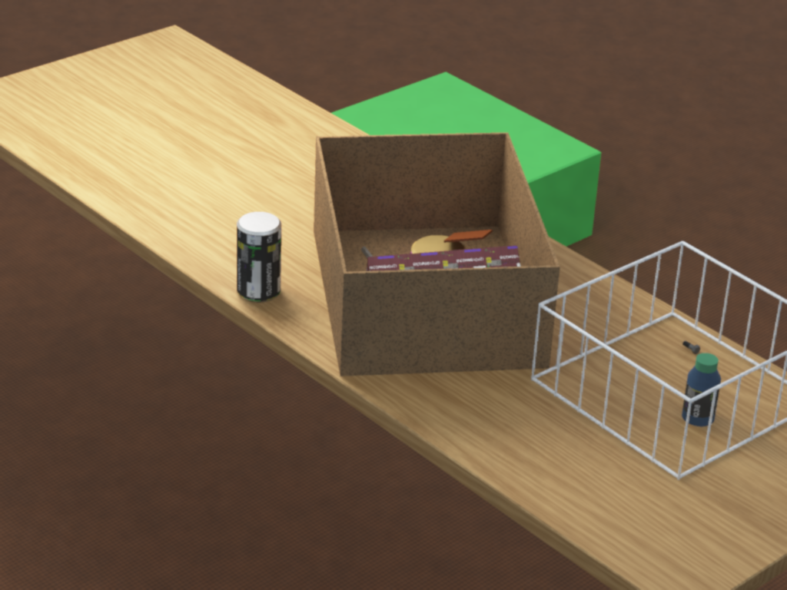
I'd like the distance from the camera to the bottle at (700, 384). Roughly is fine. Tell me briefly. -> The camera sees the bottle at (700, 384) at a depth of 2.6 meters.
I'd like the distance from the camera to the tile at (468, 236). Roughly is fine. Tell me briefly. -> The camera sees the tile at (468, 236) at a depth of 2.9 meters.
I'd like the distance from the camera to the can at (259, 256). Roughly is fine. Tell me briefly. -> The camera sees the can at (259, 256) at a depth of 2.8 meters.
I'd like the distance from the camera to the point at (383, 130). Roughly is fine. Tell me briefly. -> The camera sees the point at (383, 130) at a depth of 4.6 meters.
